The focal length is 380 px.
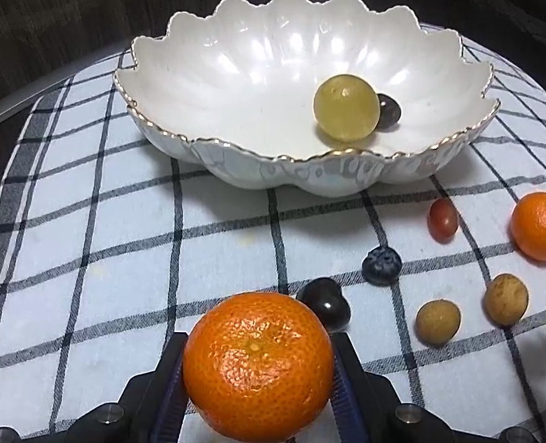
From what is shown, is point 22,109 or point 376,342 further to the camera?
point 22,109

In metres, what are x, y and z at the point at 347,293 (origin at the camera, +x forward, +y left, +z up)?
(0.198, -0.040, -0.038)

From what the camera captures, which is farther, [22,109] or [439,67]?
[22,109]

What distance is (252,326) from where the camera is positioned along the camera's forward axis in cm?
9.6

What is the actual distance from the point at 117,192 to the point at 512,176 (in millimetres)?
299

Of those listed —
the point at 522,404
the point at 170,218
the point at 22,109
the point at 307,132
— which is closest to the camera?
the point at 522,404

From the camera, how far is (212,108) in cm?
30.9

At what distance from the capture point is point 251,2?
69.9 centimetres

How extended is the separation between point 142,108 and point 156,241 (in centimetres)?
8.9

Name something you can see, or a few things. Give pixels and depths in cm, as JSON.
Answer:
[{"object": "mandarin", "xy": [258, 367], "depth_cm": 8.9}, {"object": "dark fruit", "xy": [388, 113], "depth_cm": 27.4}, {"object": "large green grape", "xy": [347, 108], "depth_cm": 24.5}, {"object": "checked cloth", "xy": [114, 271], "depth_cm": 20.9}, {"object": "white scalloped bowl", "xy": [238, 97], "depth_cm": 32.0}]

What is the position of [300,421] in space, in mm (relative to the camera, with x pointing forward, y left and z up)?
(89, -8, -52)

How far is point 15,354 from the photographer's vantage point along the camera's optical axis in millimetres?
171

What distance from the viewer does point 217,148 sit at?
17.7cm

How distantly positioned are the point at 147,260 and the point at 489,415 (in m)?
0.21

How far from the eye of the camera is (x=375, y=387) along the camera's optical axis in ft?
0.29

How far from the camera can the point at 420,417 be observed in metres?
0.07

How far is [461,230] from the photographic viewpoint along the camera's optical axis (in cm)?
22.4

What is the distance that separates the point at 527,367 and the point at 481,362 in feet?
0.10
